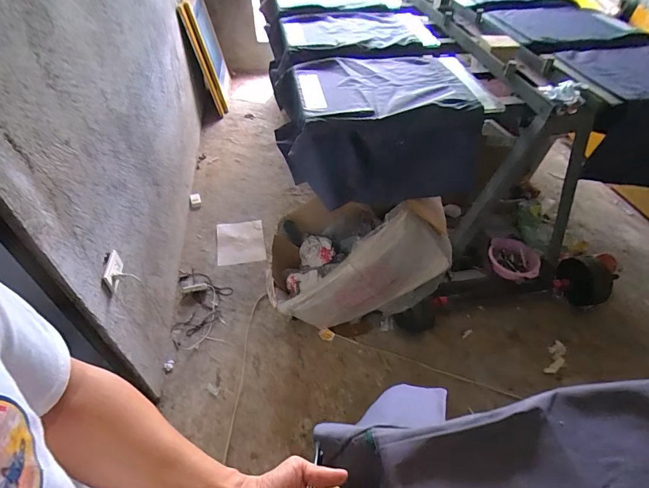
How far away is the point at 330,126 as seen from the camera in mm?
1046

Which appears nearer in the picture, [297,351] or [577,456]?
[577,456]

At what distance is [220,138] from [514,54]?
69.69 inches

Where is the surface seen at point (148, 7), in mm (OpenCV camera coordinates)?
(-730, -978, 1566)

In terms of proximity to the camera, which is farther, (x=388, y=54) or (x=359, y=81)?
(x=388, y=54)

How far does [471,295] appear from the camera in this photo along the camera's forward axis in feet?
5.885

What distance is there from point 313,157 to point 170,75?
1.258m

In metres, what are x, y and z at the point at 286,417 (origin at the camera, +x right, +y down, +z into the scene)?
(-0.140, 0.632, 1.375)

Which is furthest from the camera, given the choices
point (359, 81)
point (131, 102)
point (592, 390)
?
point (131, 102)

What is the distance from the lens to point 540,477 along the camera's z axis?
46.6cm

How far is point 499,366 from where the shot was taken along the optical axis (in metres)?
1.578

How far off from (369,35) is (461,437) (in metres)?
1.477

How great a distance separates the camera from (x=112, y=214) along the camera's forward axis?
45.00 inches

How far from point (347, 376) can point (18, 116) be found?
1.264 meters

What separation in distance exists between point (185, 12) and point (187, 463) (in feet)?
7.897

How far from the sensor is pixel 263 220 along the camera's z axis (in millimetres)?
2035

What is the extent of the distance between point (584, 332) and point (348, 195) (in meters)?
1.298

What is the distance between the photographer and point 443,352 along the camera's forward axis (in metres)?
1.678

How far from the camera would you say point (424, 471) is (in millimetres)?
473

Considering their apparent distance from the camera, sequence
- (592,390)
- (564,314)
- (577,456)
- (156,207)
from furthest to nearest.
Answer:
(564,314) > (156,207) > (592,390) > (577,456)

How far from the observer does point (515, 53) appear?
4.647 feet

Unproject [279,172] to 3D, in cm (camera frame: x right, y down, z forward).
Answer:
(-27.5, -44.0, 231.4)

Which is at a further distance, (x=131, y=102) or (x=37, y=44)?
(x=131, y=102)
